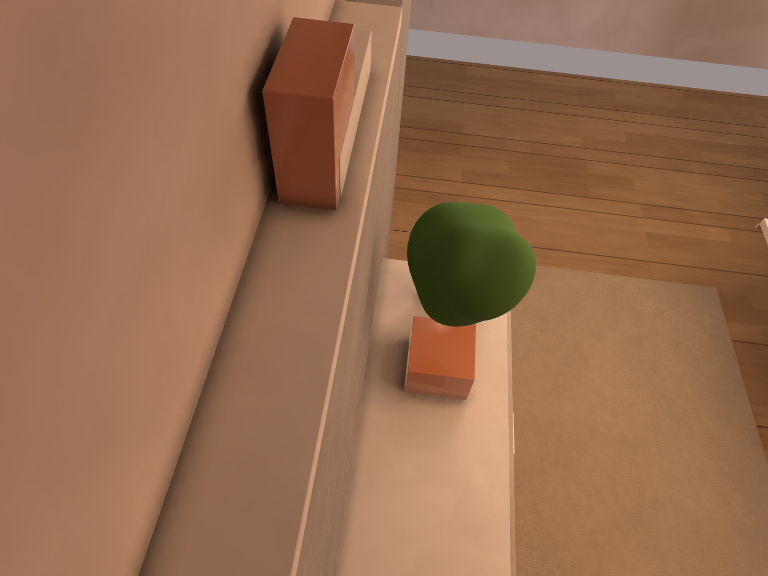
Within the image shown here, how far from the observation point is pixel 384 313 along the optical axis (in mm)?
2015

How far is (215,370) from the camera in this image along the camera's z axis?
678 millimetres

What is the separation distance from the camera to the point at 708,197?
12.631ft

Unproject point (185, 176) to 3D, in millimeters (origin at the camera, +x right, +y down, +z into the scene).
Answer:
(-194, -109, 536)

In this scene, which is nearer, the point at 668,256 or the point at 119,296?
the point at 119,296

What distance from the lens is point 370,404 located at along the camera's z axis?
1.805 metres

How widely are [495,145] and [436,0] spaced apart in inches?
62.89

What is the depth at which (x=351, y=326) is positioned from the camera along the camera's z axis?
1042 mm

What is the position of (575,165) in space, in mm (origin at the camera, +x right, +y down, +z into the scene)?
(1387, -887, 3975)

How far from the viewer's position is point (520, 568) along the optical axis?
2.400 m

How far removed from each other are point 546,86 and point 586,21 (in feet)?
2.474

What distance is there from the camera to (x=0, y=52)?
0.285m

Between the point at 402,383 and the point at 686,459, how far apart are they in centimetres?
176.4

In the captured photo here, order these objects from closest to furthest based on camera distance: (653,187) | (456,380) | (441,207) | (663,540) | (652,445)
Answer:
(441,207) → (456,380) → (663,540) → (652,445) → (653,187)

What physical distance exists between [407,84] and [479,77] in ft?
2.032

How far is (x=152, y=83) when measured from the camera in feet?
1.471

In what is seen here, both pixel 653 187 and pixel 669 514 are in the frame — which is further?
pixel 653 187

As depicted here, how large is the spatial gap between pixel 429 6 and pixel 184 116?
4.846 meters

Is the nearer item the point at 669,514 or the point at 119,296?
the point at 119,296

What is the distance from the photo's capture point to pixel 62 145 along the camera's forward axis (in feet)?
1.130

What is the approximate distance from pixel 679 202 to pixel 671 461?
6.299ft

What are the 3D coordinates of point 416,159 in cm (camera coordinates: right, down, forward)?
(23.2, -91.9, 392.5)

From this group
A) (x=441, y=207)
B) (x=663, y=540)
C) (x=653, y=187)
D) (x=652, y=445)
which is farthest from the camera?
(x=653, y=187)
